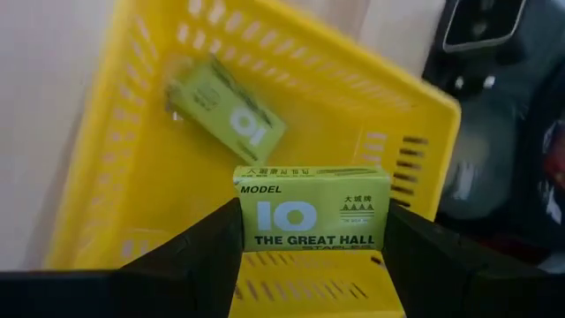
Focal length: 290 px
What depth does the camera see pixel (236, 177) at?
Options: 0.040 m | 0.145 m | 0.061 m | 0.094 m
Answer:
0.094 m
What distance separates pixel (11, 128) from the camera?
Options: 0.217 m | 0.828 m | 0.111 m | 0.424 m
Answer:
0.111 m
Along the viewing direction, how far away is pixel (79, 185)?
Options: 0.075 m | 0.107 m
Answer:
0.075 m
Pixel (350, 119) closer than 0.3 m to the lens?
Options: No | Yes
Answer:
Yes
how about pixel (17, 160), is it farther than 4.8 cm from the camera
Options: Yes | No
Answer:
Yes
